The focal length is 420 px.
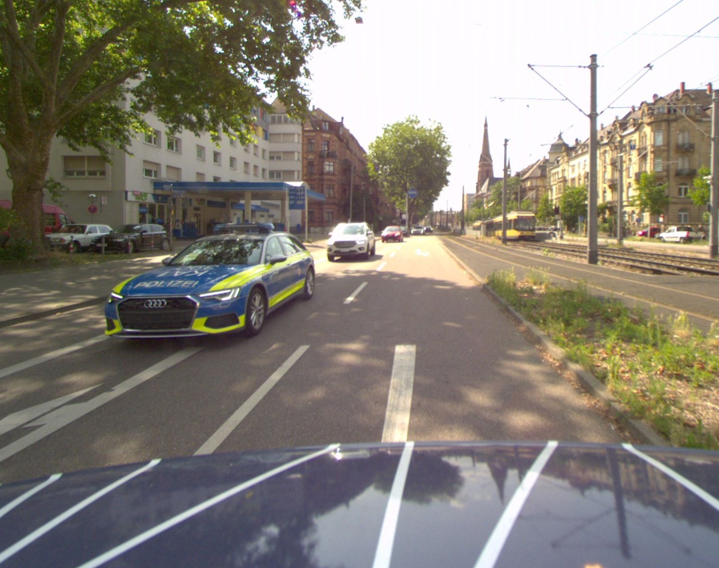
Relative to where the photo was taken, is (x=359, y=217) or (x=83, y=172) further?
(x=359, y=217)

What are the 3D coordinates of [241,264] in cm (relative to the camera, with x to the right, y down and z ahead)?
(-237, -44, 912)

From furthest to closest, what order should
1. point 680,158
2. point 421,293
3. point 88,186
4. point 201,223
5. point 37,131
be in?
point 680,158 → point 201,223 → point 88,186 → point 37,131 → point 421,293

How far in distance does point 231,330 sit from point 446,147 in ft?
233

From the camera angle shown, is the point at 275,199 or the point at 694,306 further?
the point at 275,199

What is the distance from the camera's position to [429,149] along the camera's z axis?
67.1 m

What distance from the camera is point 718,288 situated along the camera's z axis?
9.05 m

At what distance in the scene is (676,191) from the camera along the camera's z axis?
52256 millimetres

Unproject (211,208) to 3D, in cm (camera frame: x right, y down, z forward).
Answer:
(-1574, -824, 4743)

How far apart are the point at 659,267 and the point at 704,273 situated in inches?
59.9

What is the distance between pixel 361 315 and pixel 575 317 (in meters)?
3.70

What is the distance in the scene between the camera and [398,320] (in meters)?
7.46

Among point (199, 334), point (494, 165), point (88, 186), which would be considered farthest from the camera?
point (88, 186)

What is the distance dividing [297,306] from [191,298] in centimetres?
360

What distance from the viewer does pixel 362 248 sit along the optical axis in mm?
18377

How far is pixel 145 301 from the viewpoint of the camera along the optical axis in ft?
18.8

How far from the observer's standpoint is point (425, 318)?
7.52 metres

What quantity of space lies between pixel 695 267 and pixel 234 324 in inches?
672

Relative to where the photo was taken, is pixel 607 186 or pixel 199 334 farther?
pixel 607 186

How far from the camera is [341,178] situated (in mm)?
70915

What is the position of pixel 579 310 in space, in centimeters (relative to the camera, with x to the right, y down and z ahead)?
(377, 47, 694)

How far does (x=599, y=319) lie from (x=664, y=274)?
25.5 feet

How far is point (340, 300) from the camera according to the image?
9.70 metres
